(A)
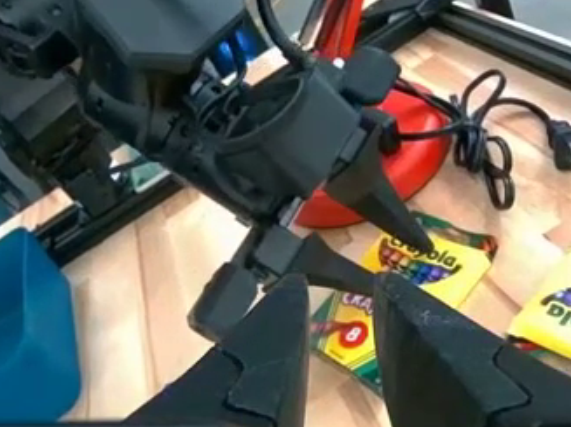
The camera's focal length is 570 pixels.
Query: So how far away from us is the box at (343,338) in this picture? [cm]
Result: Approximately 32.4 centimetres.
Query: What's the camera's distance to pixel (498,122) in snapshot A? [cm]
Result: Approximately 40.8 centimetres.
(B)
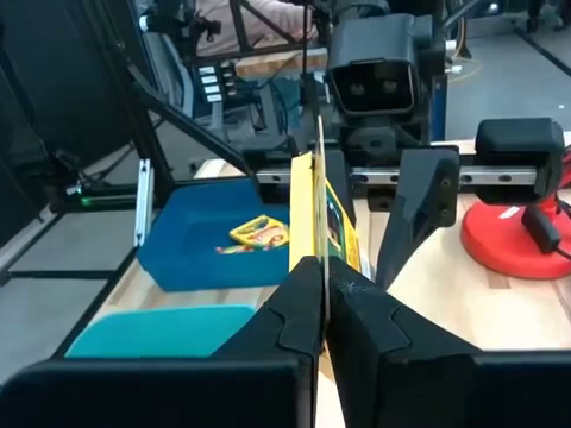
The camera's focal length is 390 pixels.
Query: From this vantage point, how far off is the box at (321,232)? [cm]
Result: Approximately 10.8 centimetres.
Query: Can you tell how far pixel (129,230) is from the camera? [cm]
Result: Approximately 234.4 centimetres.
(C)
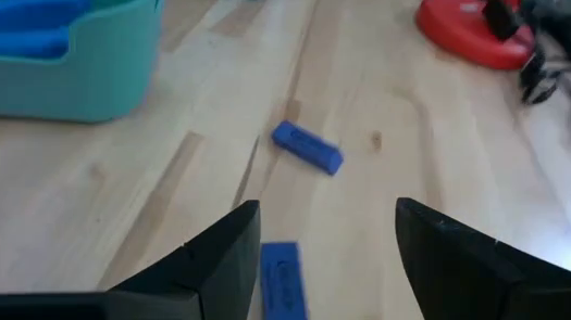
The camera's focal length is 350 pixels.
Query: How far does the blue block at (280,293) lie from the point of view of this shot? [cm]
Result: Approximately 16.4 centimetres.
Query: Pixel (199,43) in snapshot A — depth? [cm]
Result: Approximately 21.5 centimetres.
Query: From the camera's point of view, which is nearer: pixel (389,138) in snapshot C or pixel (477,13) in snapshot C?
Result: Pixel (389,138) in snapshot C.
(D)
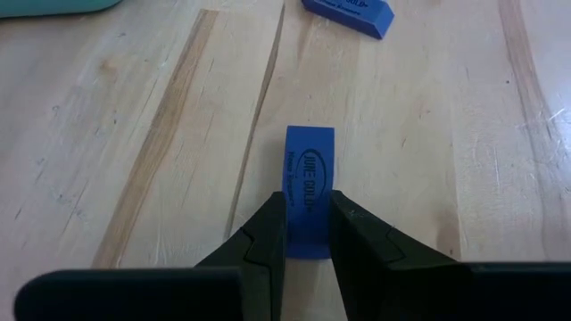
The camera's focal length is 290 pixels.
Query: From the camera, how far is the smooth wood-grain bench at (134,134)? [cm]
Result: Approximately 11.3 centimetres.
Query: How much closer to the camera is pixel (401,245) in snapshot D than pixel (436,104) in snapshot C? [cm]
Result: 24.8 centimetres.
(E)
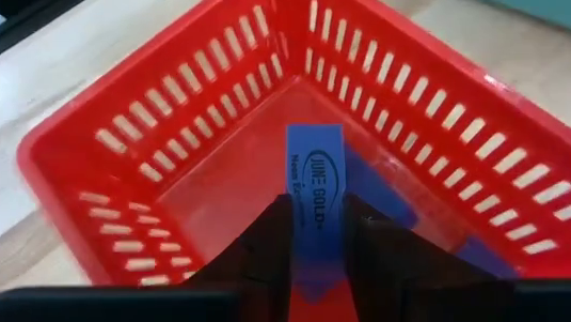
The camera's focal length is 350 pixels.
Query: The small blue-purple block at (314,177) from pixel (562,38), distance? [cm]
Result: Approximately 15.4 centimetres.
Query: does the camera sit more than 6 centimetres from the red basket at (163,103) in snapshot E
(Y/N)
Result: Y.
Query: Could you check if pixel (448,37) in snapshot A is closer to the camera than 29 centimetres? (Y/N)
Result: N.
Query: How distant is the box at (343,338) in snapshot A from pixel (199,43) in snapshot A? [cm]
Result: Approximately 18.6 centimetres.
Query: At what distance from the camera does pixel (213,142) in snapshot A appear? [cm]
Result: Approximately 27.4 centimetres.
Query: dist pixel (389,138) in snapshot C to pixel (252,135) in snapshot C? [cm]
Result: Approximately 10.6 centimetres.
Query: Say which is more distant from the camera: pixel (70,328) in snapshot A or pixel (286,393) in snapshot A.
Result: Pixel (70,328) in snapshot A.
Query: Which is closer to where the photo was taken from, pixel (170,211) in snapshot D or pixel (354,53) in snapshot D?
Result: Pixel (170,211) in snapshot D.
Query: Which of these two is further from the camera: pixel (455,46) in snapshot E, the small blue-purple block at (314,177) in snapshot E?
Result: Pixel (455,46) in snapshot E.
